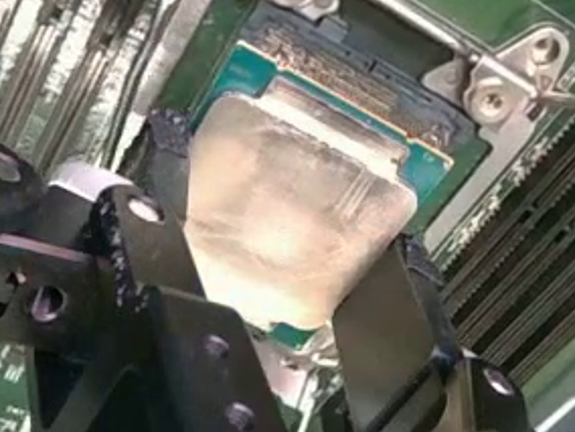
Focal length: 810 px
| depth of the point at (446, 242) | 18.4cm. |
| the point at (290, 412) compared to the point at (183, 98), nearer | The point at (183, 98). |
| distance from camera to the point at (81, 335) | 10.5cm. |
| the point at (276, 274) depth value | 15.2cm. |
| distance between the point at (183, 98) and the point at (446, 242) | 6.7cm. |
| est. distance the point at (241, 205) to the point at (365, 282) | 2.8cm. |
